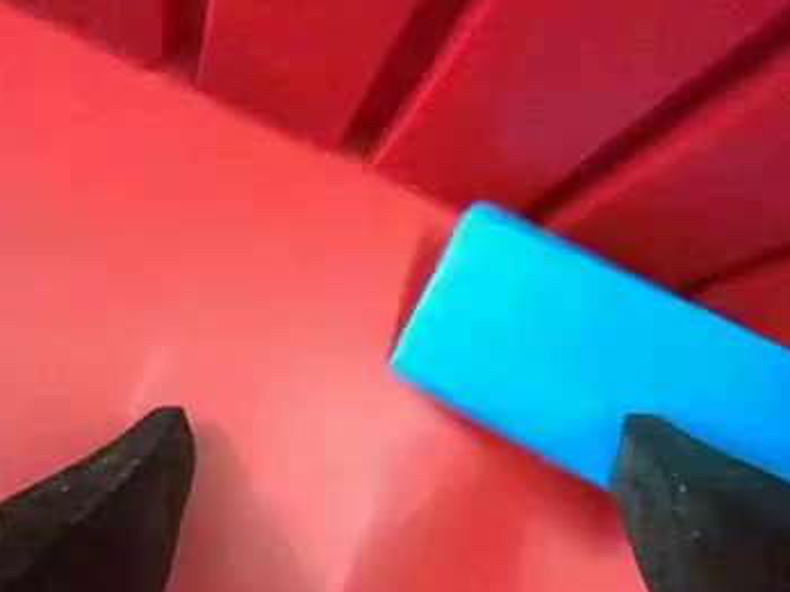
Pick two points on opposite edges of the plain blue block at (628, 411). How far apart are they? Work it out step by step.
Actual size ≈ 2.9 cm
Edges: (594, 483), (682, 300)
Size in pixels = sqrt((682 - 594)^2 + (483 - 300)^2) = 203 px
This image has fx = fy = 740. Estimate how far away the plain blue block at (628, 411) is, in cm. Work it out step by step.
Distance = focal length * actual size / size in pixels = 740 * 2.9 / 203 = 10.6 cm
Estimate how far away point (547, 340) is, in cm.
10.8
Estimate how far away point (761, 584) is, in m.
0.075
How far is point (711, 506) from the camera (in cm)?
8.2
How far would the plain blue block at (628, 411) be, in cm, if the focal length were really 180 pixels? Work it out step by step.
Distance = focal length * actual size / size in pixels = 180 * 2.9 / 203 = 2.6 cm
